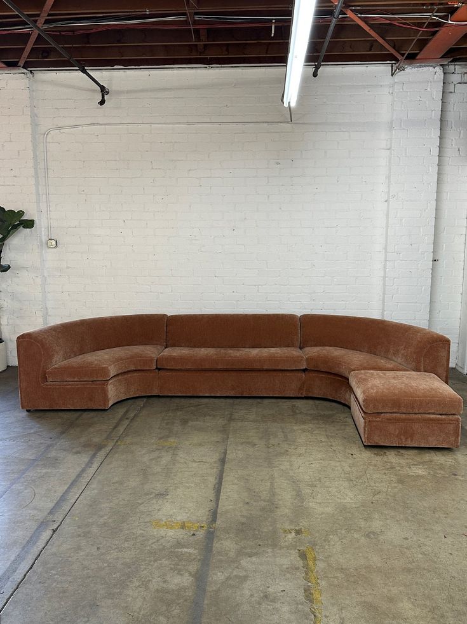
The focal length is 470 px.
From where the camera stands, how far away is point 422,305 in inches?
218

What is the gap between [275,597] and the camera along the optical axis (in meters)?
2.06

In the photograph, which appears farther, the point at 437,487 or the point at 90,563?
the point at 437,487

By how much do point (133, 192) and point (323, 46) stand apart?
261 centimetres

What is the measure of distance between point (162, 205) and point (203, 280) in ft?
3.39

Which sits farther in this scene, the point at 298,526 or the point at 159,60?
the point at 159,60

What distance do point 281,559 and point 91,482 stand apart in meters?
1.41

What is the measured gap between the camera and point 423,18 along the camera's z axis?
166 inches

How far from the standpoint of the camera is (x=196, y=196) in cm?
559

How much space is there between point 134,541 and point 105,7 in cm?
425

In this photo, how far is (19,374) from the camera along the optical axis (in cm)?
429

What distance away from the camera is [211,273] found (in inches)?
225

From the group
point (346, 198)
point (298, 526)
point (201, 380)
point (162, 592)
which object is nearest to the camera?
point (162, 592)

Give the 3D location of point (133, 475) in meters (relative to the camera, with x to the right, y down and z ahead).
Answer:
(-0.68, 1.11, 3.18)

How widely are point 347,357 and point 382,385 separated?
92 centimetres

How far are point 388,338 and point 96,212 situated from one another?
145 inches

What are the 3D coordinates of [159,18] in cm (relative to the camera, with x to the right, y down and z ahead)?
(-67, -264, 421)

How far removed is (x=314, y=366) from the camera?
4590 mm

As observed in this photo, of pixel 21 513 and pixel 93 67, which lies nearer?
pixel 21 513

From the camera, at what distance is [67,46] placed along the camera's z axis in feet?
16.0

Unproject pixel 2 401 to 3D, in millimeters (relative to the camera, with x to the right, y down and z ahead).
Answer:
(-2324, 900, 4691)

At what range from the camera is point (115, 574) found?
221cm

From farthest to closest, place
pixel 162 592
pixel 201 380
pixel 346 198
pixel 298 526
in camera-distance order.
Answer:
1. pixel 346 198
2. pixel 201 380
3. pixel 298 526
4. pixel 162 592
